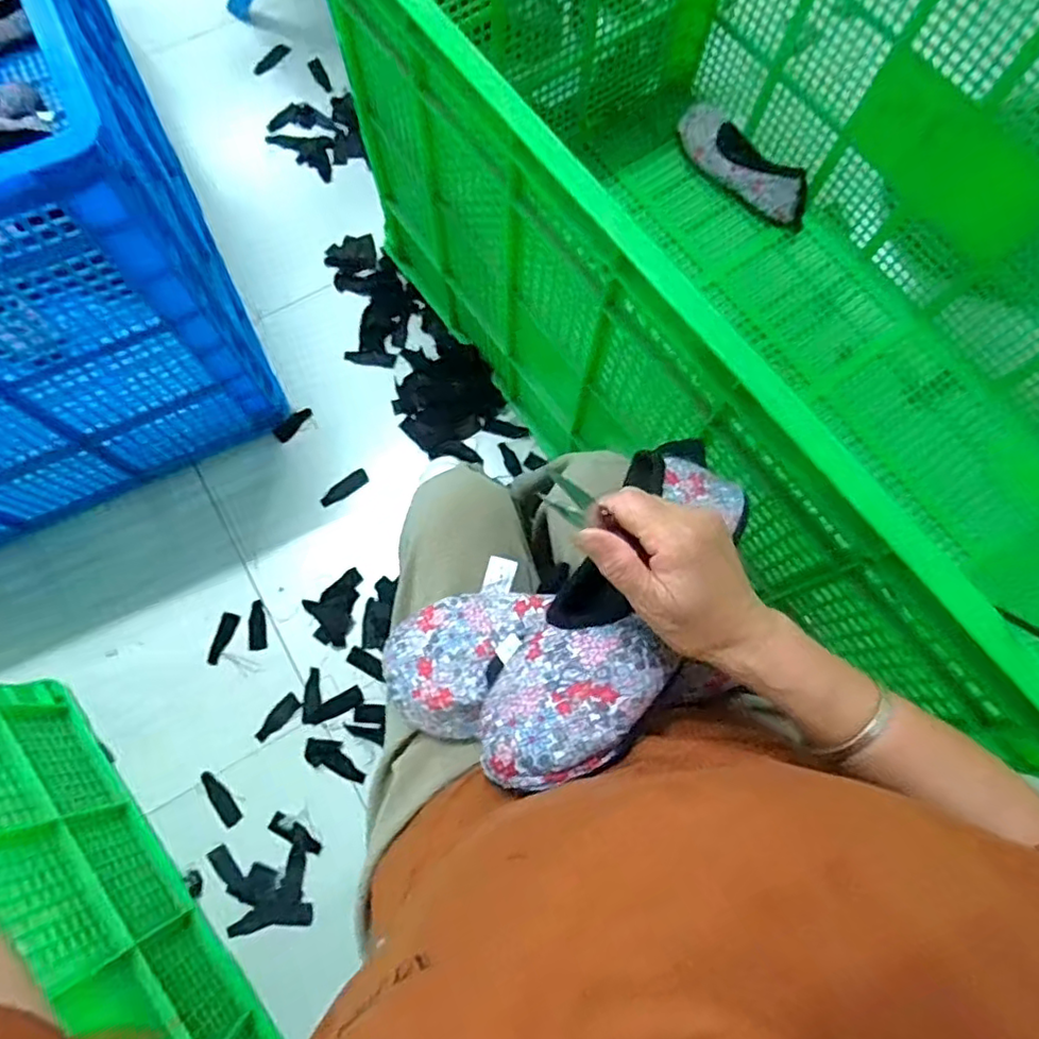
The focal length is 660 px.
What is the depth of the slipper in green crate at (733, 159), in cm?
116.0
